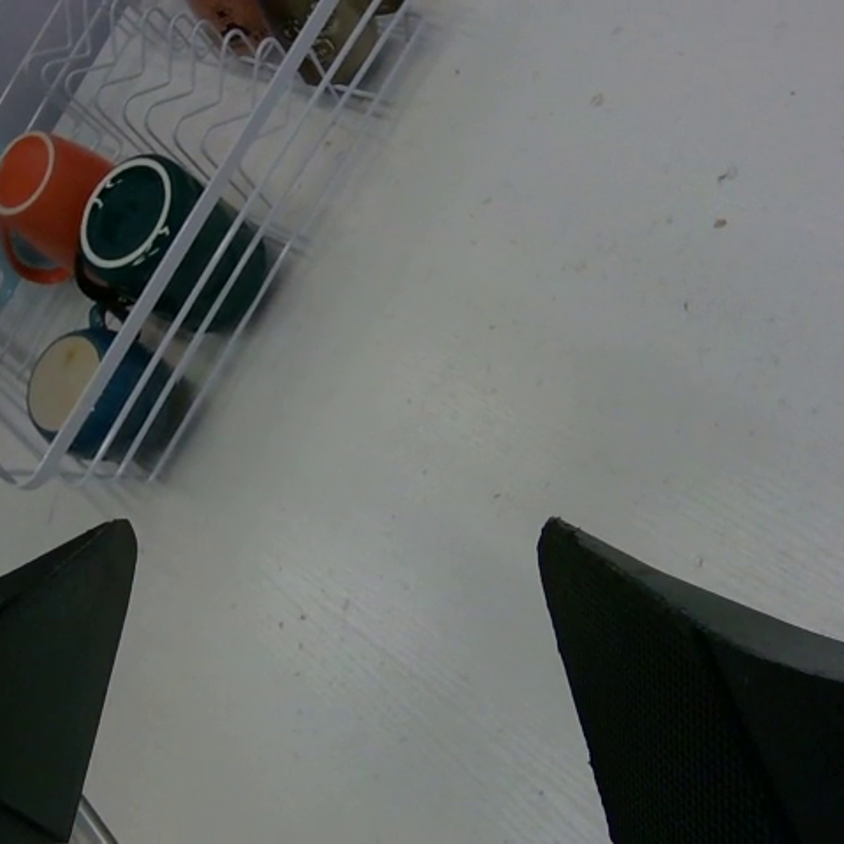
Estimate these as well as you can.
1. Can you tell me whether the orange cup located at <46, 176> or the dark green mug located at <139, 206> is farther from the gripper's fingertips?
The orange cup
2. The orange cup located at <46, 176> doesn't move. Which direction in the frame, up or down, does the navy mug located at <69, 361> have to travel to reach it?
Up
3. in the photo, which way should the gripper shift sideways to get out of the way of the navy mug located at <69, 361>?
Right
